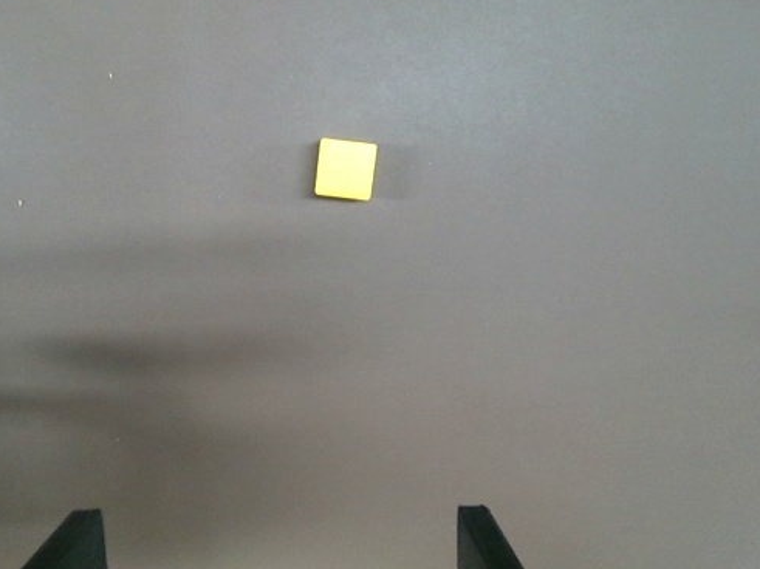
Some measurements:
Input: open gripper how much for the yellow cube?
Output: 5.0 cm
